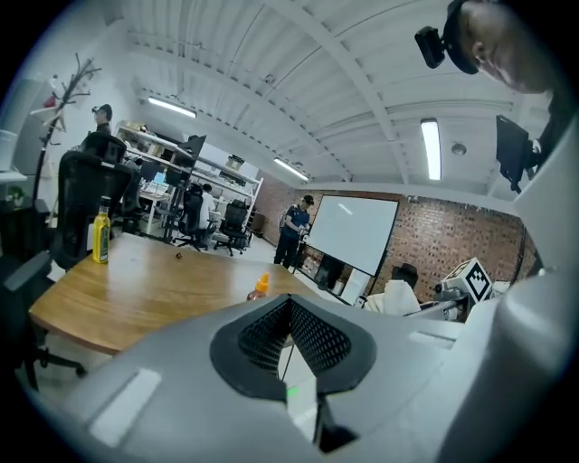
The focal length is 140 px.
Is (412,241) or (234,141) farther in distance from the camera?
(234,141)

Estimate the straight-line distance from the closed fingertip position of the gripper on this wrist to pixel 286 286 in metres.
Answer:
0.630

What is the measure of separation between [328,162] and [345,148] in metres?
0.646

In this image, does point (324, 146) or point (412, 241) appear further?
point (324, 146)

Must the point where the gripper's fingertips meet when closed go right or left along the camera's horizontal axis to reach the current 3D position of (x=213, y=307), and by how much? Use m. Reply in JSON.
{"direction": "left", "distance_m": 0.238}

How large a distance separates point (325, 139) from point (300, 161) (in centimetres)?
142.5

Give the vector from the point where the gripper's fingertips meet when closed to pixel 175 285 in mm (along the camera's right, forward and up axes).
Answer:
(-381, 243, -132)

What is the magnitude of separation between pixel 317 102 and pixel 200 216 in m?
2.698

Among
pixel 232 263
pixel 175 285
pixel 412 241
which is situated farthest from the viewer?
pixel 412 241

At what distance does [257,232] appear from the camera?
6.272 metres

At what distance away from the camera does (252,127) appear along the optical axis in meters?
2.850

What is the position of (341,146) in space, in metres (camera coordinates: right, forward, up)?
(1.114, 2.586, 1.773)

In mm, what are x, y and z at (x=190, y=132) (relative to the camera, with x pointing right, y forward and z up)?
(-2754, 2821, 2686)

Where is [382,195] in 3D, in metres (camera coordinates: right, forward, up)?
(2.272, 2.942, 0.820)

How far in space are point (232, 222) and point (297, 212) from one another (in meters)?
1.624

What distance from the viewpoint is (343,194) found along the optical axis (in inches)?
150.61

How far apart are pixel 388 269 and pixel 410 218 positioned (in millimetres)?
1206

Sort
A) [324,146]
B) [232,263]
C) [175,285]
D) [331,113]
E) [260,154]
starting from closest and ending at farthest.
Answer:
[175,285]
[232,263]
[331,113]
[324,146]
[260,154]

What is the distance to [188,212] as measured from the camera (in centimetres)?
189.4

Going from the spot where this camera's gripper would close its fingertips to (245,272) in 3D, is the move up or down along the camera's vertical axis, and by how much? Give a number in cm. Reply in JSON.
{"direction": "down", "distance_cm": 17.4}

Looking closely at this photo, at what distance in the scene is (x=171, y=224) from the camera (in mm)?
1682

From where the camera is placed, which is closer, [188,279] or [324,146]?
[188,279]

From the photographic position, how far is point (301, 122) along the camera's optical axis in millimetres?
2286

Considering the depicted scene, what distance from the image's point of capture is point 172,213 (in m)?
1.591

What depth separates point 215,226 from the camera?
2.538 meters

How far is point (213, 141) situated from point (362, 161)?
394.3 centimetres

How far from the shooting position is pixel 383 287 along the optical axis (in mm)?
2439
